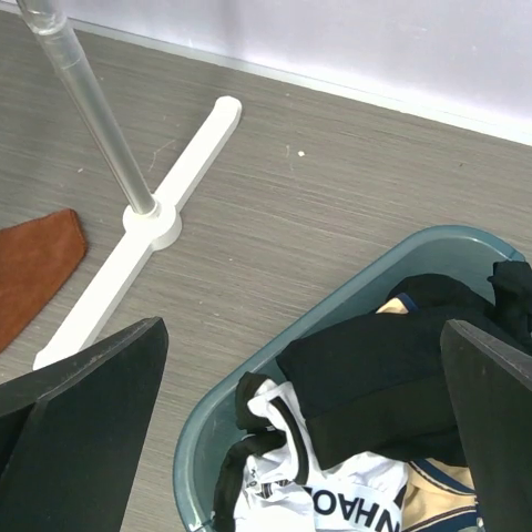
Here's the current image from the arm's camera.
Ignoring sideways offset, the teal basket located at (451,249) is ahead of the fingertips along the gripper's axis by 22.8 centimetres.
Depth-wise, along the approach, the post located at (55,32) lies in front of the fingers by 23.2 centimetres.
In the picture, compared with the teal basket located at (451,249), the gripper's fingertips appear lower.
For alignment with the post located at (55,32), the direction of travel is left.
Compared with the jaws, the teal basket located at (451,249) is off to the right.
